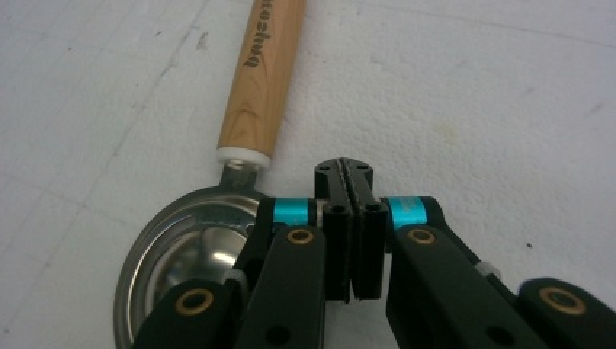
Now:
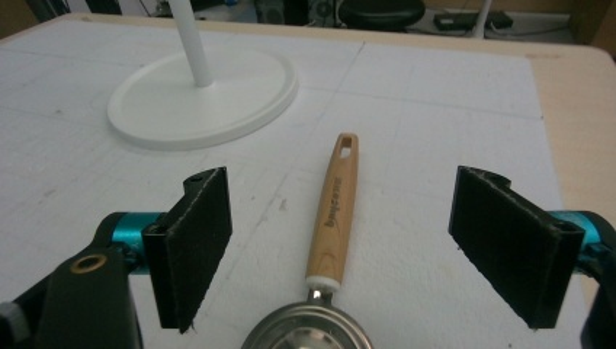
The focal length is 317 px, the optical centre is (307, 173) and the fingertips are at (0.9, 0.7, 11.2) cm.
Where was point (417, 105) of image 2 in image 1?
out of view
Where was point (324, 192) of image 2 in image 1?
[253, 13]
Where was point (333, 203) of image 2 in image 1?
[260, 27]
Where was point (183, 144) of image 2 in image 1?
out of view
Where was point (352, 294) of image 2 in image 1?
[294, 173]
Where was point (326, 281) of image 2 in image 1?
[243, 154]
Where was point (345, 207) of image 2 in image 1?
[279, 33]
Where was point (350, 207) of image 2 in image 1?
[292, 34]
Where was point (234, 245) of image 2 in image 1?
[128, 105]
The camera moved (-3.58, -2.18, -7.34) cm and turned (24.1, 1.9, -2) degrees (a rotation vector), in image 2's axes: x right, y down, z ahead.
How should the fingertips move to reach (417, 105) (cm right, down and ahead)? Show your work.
Match in image 1: out of view, so can't triangulate
Depth by eye ~ 31.3 cm
Right of the camera = (x - centre x) * depth / focal length = (417 - 307) * 31.3 / 317 = 10.9 cm
Down from the camera = (y - centre y) * depth / focal length = (105 - 173) * 31.3 / 317 = -6.7 cm
From the fingertips = (right, down, depth) - fingertips = (10.9, -6.7, 31.3) - (0.9, 0.7, 11.2) = (10.0, -7.4, 20.1) cm
Between the fingers? no
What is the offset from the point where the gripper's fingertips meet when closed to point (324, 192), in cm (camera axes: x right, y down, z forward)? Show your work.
Match in image 1: (253, 13)
Lens distortion: small
Corrected for the turn = (253, 13) rotated by (-24.1, -1.9, 2) degrees = (251, 156)
Disparity in x = 251 - 324 = -73 px
Pixels from centre = 251 - 307 = -56 px
Depth = (focal length * move right - pixels from centre * move ahead) / disparity = (317 * (-3.58) - (-56) * (-7.34)) / (-73) = (-1134.86 - 411.04) / (-73) = -1545.9 / (-73) = 21.2 cm
Right of the camera = (x - centre x) * depth / focal length = (324 - 307) * 21.2 / 317 = 1.1 cm
Down from the camera = (y - centre y) * depth / focal length = (192 - 173) * 21.2 / 317 = 1.3 cm
From the fingertips = (right, down, depth) - fingertips = (1.1, 1.3, 21.2) - (0.9, 0.7, 11.2) = (0.2, 0.6, 10.0) cm
Between the fingers? no
